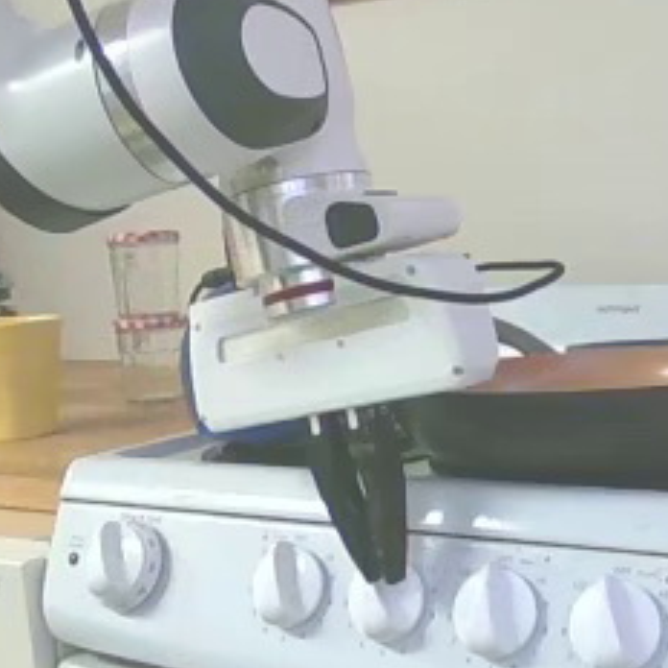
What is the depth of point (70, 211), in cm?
57.6
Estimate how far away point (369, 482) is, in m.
0.626
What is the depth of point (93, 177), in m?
0.550
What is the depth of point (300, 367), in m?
0.634
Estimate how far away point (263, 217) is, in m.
0.602
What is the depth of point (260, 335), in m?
0.651
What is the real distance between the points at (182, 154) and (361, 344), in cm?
13.9
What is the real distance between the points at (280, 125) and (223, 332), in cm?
16.3
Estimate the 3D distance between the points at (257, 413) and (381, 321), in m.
0.106
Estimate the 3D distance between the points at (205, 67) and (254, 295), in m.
0.167
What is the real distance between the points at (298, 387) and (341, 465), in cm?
5.0
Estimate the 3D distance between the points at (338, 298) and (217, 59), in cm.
15.1
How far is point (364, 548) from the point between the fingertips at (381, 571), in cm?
1.8
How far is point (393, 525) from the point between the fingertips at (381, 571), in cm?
2.8
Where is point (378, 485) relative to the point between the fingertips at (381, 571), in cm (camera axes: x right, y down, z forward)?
-0.1, -5.1, -1.8
